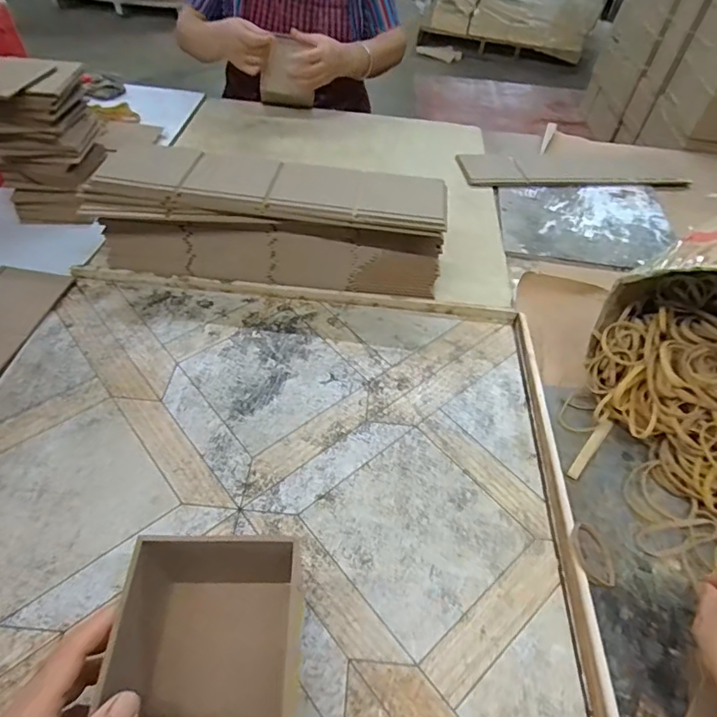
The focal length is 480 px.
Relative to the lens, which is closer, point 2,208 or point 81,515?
point 81,515

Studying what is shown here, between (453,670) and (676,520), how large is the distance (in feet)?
0.873

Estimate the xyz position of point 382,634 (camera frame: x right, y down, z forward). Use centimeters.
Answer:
(2.0, 22.8, 39.9)

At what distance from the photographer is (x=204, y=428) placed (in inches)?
20.43

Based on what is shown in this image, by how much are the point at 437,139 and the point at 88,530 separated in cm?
92.0

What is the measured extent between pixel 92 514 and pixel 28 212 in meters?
0.550

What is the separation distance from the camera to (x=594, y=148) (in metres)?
1.022

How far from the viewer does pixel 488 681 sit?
382 mm

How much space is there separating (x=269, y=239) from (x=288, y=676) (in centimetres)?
48.4

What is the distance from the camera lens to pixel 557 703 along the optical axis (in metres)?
0.375

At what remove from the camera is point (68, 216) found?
2.555 ft

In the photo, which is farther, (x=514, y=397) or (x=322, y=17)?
(x=322, y=17)

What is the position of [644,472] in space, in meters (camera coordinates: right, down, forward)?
(0.297, 0.119, 0.502)

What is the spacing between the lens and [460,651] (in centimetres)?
39.5

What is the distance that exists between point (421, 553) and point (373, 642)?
0.085m

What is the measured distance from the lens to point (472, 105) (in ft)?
5.395

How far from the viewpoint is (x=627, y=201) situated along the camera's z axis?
2.906 feet

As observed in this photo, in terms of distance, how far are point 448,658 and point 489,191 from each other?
75.1cm

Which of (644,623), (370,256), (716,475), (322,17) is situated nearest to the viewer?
(644,623)

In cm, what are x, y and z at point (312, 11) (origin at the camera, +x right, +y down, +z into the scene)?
(-10.2, -76.7, 106.7)

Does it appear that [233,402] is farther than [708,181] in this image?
No

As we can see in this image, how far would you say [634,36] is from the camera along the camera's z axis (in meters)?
1.280

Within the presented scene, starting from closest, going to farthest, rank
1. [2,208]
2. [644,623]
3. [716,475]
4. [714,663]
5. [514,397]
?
[714,663], [644,623], [716,475], [514,397], [2,208]
